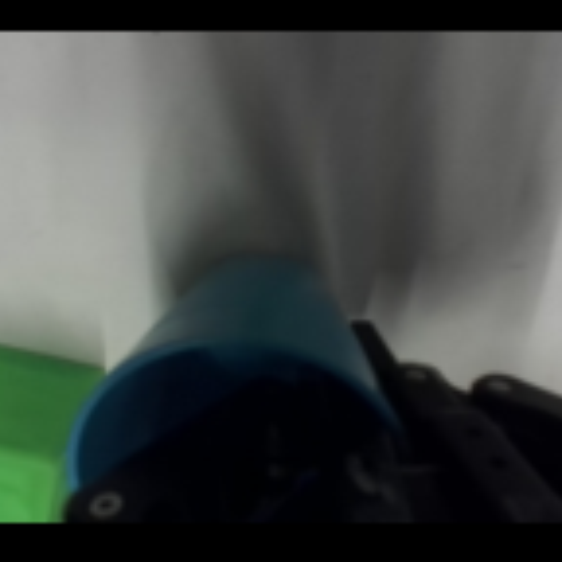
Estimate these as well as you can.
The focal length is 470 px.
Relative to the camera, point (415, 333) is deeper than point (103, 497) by 105 mm.
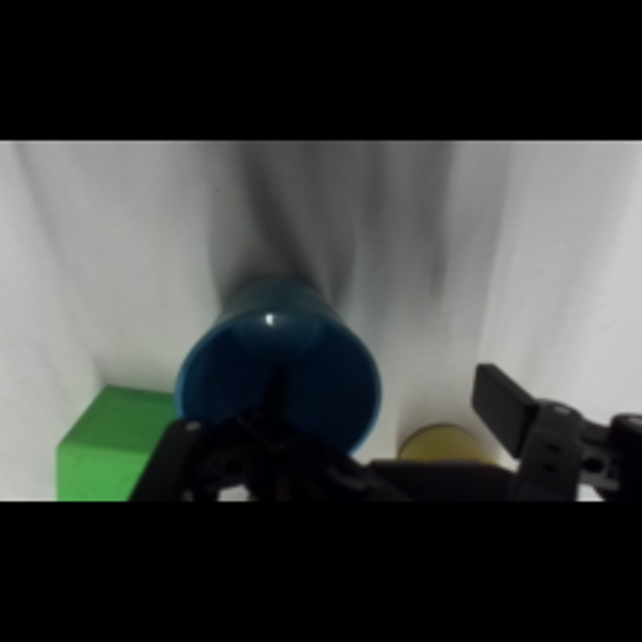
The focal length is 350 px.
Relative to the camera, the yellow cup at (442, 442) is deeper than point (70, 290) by 45 mm.
